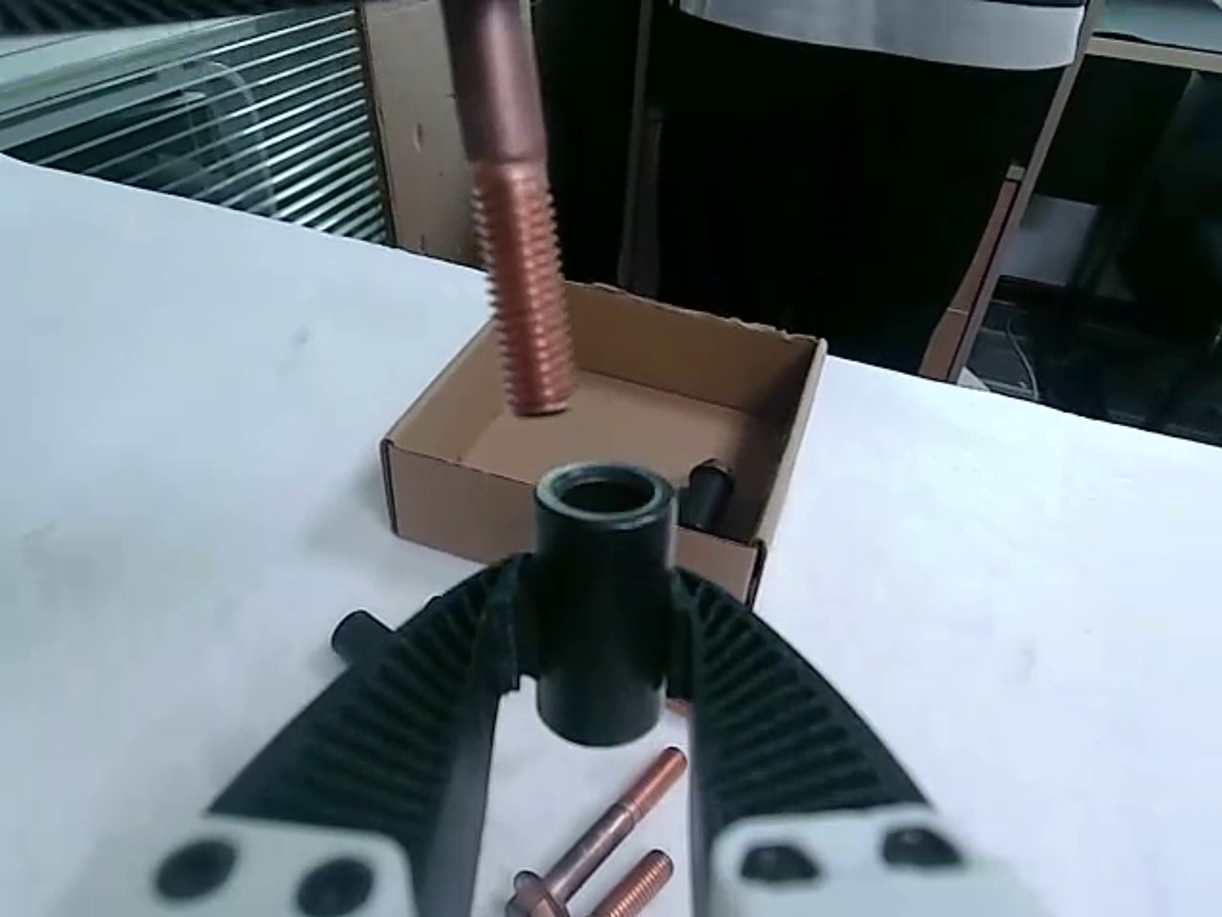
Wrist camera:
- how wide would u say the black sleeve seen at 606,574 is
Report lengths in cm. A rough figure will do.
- About 2 cm across.
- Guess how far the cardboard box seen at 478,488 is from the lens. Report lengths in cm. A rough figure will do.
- Maybe 33 cm.
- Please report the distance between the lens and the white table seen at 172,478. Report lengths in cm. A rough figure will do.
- The white table seen at 172,478 sits about 38 cm away.
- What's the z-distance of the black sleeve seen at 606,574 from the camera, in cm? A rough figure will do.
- Roughly 12 cm from the viewpoint.
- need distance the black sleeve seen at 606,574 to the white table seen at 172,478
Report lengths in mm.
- Just about 323 mm.
